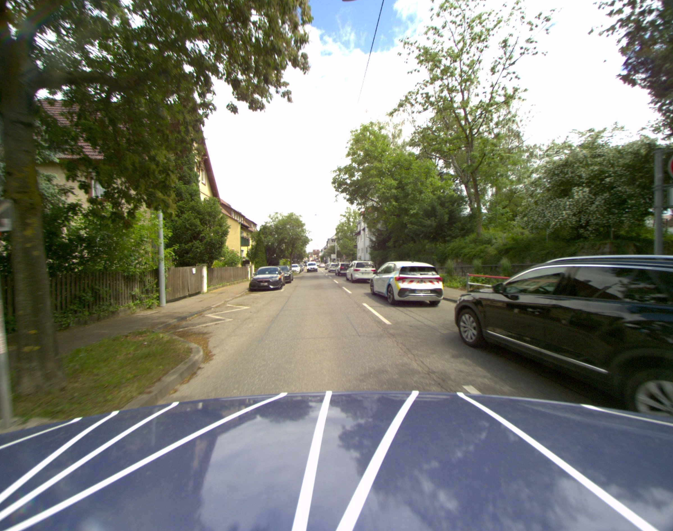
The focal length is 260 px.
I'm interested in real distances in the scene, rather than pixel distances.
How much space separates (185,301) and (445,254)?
1697 cm

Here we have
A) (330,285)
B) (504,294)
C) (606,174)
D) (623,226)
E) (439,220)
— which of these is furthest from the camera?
(439,220)

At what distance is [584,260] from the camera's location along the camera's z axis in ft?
33.0

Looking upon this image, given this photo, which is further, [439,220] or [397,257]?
[397,257]

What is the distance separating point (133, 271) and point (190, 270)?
3660 mm

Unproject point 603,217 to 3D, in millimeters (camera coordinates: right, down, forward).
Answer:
(9597, -1715, 9451)

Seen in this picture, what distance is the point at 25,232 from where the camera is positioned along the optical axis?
194 inches

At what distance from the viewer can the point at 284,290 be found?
51.1 feet

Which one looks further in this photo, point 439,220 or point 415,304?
point 439,220

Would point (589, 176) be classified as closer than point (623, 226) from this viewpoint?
No

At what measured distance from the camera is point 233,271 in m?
18.4

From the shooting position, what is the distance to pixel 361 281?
2076 cm

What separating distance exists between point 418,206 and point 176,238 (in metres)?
18.6

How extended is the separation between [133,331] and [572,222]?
1433 cm

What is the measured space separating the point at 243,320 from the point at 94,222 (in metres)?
4.20

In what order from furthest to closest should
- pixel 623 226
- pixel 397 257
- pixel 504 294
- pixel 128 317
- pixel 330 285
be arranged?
pixel 397 257
pixel 330 285
pixel 623 226
pixel 128 317
pixel 504 294

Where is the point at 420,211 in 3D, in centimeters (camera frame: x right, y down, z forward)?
(707, -449, 2161)

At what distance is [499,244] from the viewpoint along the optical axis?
14.0 metres

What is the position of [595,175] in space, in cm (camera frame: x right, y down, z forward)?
(987, -344, 999)

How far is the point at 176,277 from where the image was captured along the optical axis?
1053cm

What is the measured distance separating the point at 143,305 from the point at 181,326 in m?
2.58

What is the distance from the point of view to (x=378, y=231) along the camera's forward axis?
32.5 meters

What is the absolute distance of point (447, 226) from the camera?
1973cm
